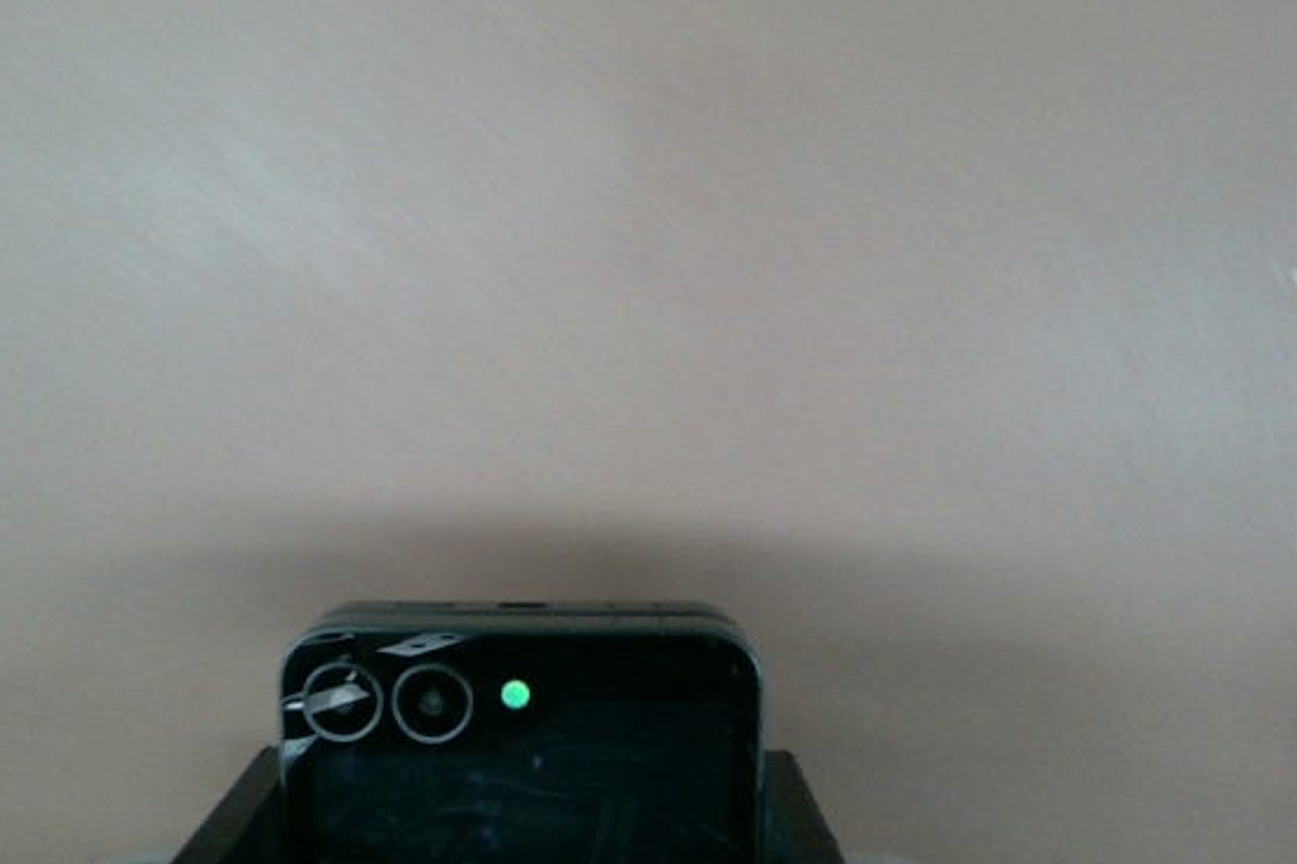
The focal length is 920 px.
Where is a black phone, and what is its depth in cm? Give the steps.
Pixel: (521, 780)
Edges: (285, 798), (761, 798)
Span in pixels = 761 - 285 = 476 px
True span ≈ 7.1 cm
Depth = focal length * true span / span in pixels = 920 * 7.1 / 476 = 13.7 cm
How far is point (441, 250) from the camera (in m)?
0.21
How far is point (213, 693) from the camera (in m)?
0.22
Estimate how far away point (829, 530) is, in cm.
23.0
